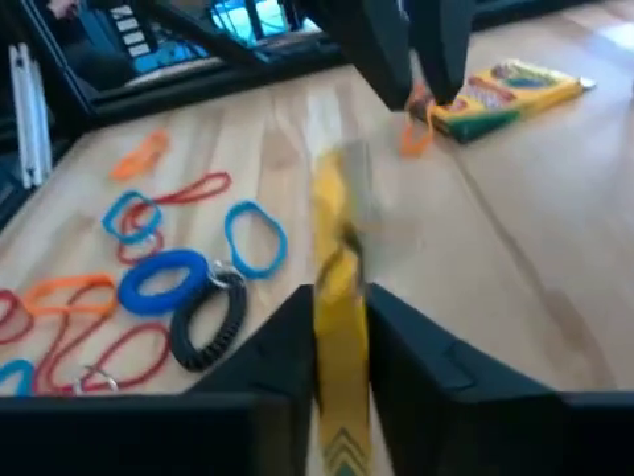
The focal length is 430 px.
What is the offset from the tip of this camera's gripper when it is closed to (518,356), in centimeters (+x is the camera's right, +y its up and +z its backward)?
(7.3, -3.0, -6.5)

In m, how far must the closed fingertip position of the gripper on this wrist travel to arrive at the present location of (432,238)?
0.14

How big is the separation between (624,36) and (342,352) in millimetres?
423

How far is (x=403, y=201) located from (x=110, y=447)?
0.24 m

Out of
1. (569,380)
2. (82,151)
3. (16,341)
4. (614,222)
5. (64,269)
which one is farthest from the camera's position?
(82,151)

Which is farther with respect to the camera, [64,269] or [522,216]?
[64,269]

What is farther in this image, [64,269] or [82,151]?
[82,151]

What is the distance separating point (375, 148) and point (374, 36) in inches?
8.55

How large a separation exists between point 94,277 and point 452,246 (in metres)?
0.22

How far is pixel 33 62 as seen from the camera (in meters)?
0.44

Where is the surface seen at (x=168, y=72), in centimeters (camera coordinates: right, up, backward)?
(-19.2, 21.5, -54.8)

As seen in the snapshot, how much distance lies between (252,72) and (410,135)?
0.23 meters

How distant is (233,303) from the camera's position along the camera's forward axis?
22.5 cm

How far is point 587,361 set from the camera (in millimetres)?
167

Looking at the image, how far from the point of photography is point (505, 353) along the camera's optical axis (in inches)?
6.95

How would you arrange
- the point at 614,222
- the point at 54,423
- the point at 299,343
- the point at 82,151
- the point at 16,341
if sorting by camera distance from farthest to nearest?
the point at 82,151, the point at 16,341, the point at 614,222, the point at 299,343, the point at 54,423

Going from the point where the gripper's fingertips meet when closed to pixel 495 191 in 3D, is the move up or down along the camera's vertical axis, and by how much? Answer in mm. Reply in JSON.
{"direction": "up", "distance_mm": 45}

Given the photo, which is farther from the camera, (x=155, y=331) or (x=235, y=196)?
(x=235, y=196)

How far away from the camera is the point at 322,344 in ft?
0.28

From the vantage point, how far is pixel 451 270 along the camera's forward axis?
21.6 centimetres

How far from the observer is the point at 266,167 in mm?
336

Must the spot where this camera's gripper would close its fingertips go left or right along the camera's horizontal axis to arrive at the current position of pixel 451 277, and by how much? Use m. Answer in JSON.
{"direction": "right", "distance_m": 0.058}

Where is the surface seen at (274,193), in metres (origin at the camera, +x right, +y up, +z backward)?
(-0.031, 0.032, -0.306)

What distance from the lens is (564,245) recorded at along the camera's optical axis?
0.694 ft

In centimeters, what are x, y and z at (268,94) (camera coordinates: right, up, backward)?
(-5.1, 15.3, -45.6)

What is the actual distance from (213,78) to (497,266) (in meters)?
0.39

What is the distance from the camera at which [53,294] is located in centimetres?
27.4
